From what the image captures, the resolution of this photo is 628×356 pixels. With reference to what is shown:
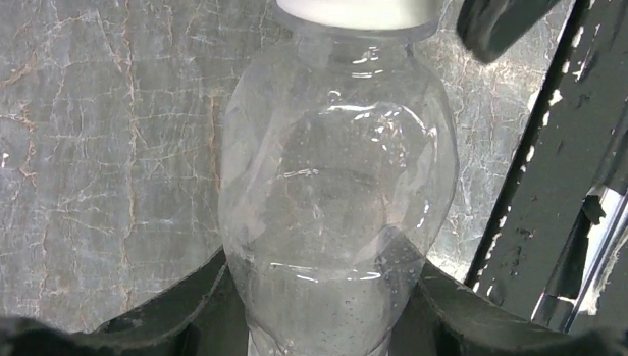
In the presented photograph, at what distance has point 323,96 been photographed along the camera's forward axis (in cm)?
8.2

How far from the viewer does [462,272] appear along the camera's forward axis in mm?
256

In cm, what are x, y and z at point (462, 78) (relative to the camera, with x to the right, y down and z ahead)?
(8.2, -5.5, 24.1)

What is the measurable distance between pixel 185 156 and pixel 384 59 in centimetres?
20.3

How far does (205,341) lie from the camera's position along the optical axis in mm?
80

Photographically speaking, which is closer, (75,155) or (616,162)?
(616,162)

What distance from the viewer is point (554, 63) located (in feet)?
0.775

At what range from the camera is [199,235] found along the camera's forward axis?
267 mm

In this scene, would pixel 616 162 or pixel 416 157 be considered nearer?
pixel 416 157

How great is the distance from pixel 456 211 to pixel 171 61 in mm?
184

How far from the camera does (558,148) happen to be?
9.50 inches

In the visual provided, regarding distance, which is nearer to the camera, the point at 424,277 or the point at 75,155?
the point at 424,277

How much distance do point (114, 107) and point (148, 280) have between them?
10.6 cm

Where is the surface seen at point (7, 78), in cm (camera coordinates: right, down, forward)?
(-18.1, -5.9, 26.4)

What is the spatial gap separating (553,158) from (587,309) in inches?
3.56

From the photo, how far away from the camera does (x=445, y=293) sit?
9.1 centimetres

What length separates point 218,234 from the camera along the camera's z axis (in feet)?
0.872
